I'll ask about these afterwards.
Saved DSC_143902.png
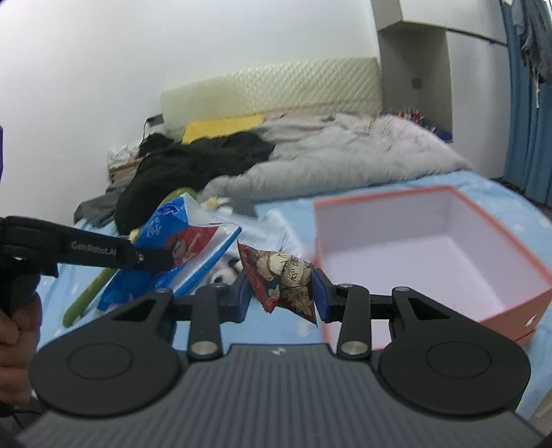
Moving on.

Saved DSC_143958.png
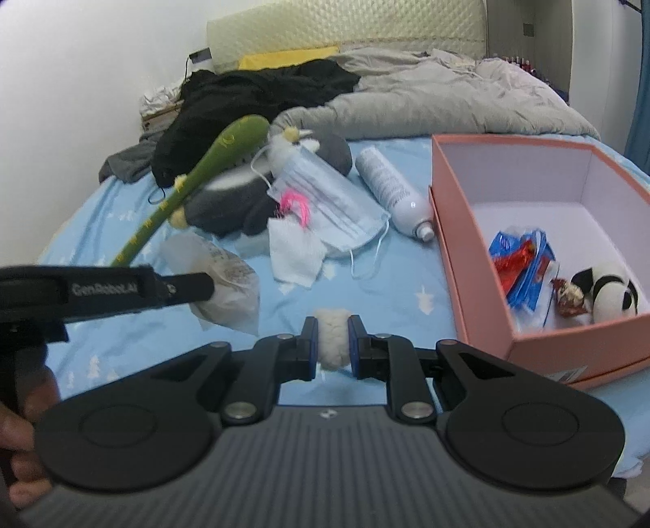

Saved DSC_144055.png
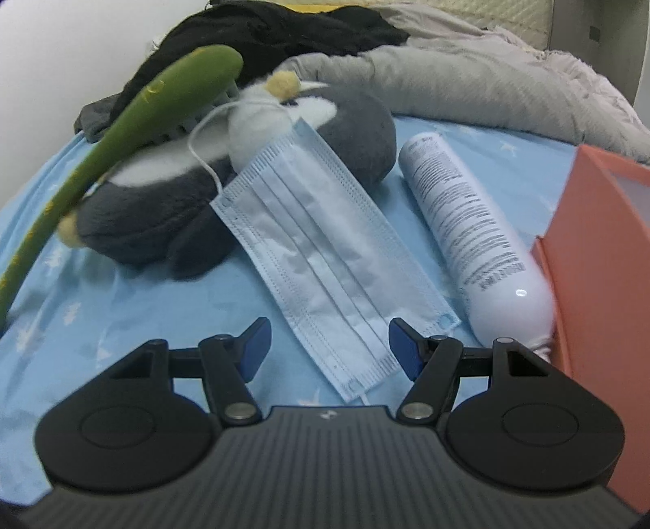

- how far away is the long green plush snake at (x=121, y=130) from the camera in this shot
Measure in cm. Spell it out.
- nineteen centimetres
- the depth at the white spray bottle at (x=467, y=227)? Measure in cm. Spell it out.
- nineteen centimetres
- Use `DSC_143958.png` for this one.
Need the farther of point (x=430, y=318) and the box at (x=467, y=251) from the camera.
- point (x=430, y=318)
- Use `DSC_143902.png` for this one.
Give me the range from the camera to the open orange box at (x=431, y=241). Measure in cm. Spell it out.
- forty-eight centimetres
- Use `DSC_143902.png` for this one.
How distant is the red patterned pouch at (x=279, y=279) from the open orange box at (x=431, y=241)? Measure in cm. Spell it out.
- forty-eight centimetres
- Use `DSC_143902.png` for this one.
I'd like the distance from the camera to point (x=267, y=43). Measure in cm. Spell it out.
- one hundred seventy-two centimetres
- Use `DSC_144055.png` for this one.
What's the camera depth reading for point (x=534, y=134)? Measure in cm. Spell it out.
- thirty-seven centimetres
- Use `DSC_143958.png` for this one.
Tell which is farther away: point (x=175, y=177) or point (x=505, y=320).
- point (x=175, y=177)
